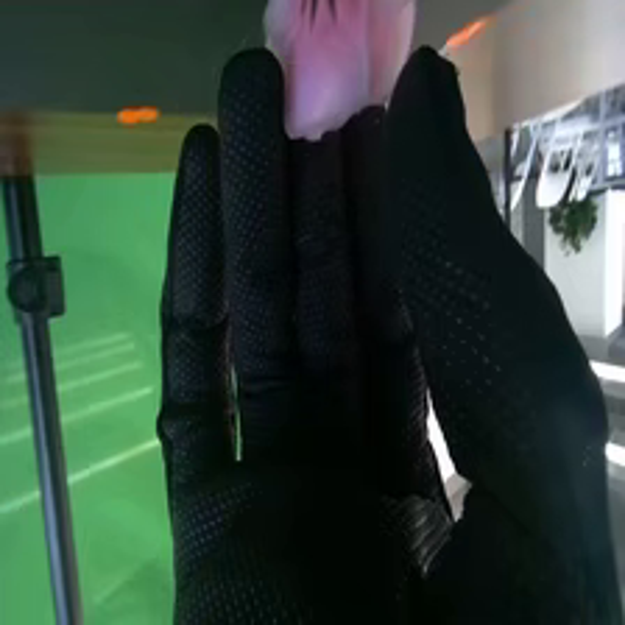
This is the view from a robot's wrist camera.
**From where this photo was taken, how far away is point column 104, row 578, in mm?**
About 1080 mm.

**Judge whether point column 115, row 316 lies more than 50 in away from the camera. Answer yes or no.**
No.

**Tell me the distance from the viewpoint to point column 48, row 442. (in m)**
About 0.291 m.

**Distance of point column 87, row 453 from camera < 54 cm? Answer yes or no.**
No.

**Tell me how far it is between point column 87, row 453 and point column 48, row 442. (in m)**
About 0.916 m.

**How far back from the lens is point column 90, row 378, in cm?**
About 102.4 cm.

